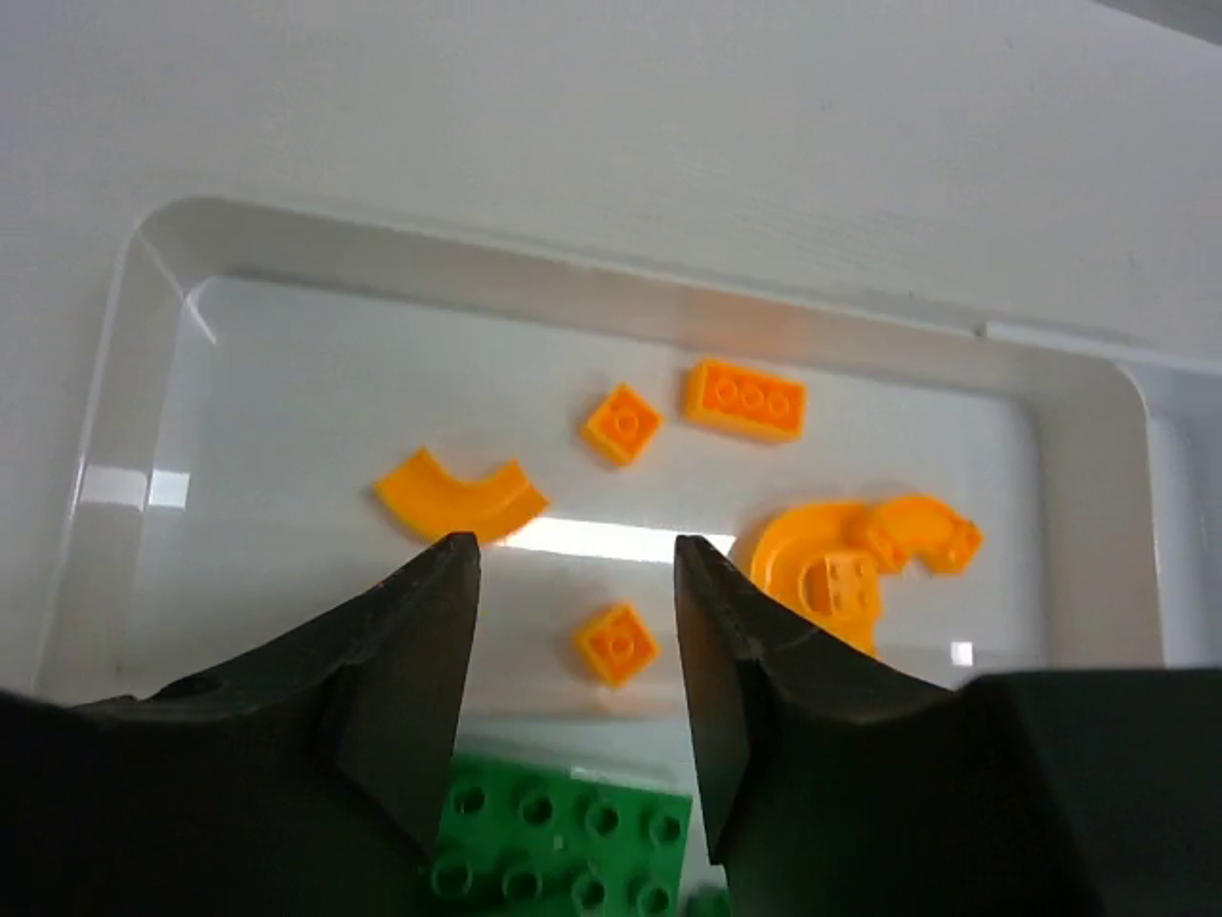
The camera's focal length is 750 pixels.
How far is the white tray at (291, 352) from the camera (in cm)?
18.6
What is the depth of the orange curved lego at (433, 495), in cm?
18.3
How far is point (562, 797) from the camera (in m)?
0.173
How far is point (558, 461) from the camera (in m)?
0.197
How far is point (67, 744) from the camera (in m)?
0.041
